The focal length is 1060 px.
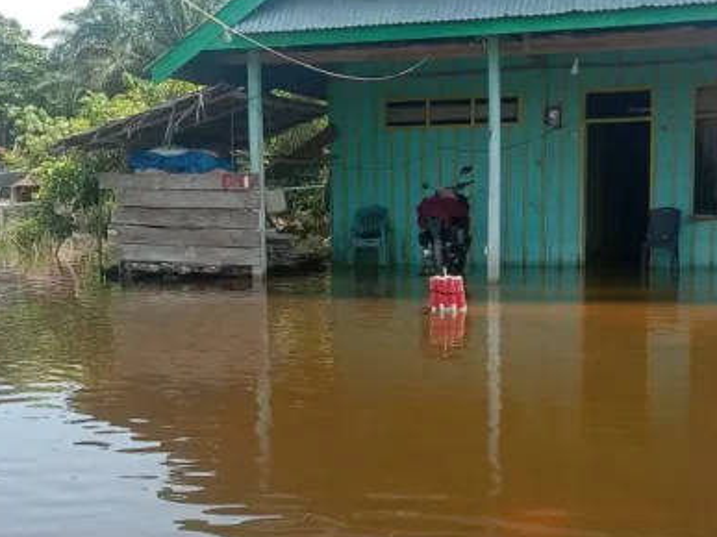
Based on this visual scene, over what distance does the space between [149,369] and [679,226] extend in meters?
8.83

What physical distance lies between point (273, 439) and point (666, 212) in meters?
9.73

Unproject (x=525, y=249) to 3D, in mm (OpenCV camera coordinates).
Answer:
(2378, -277, 15045)

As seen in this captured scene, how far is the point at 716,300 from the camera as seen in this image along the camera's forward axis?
1048cm

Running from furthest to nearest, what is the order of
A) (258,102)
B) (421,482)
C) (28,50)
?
1. (28,50)
2. (258,102)
3. (421,482)

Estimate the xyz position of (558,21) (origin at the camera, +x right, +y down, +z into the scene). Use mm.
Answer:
(2199, -2716, 11659)

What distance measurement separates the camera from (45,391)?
21.9ft

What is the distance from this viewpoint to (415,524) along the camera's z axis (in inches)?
156

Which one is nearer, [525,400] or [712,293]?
[525,400]

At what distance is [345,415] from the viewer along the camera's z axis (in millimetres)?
5771

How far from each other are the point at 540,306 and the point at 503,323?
1242 mm

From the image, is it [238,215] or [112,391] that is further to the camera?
[238,215]

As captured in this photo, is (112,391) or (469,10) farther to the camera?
(469,10)

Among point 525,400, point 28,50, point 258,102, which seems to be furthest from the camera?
point 28,50

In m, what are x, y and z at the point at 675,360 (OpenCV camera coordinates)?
(2.17, 0.63, 7.18)

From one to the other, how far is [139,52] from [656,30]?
25167 mm

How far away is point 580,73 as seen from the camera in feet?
47.8

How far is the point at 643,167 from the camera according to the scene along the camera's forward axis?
58.6ft

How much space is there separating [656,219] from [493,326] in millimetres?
5664

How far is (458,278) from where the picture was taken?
32.5ft

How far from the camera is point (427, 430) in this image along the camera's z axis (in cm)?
538

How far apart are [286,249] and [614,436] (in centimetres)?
1061

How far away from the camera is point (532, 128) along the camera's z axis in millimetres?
14891
